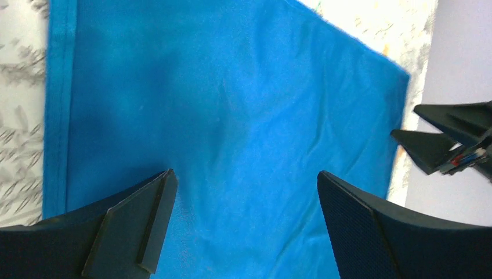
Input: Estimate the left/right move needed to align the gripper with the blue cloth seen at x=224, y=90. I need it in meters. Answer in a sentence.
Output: It comes to 0.013 m to the left.
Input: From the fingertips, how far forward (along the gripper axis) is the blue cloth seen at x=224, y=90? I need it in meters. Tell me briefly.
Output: 0.054 m or so.
